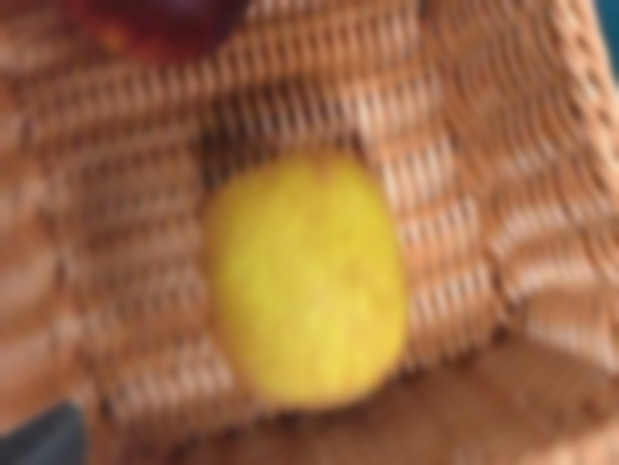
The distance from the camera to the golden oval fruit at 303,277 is 8.9 inches.
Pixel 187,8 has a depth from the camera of 9.0 inches.
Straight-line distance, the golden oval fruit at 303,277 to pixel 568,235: 3.1 inches.
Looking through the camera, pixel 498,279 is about 10.9 inches away.
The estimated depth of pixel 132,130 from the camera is 10.7 inches.
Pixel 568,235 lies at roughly 9.5 inches from the camera.
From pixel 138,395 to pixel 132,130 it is 3.2 inches.
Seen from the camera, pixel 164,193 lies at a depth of 10.7 inches.
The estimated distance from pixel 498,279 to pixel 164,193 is 4.3 inches.
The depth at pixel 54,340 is 10.3 inches.
